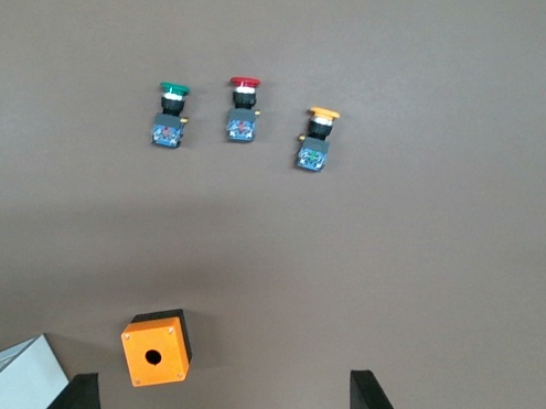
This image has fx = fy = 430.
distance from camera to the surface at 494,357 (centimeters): 62.0
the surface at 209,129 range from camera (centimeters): 56.7
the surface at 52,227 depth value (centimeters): 58.0
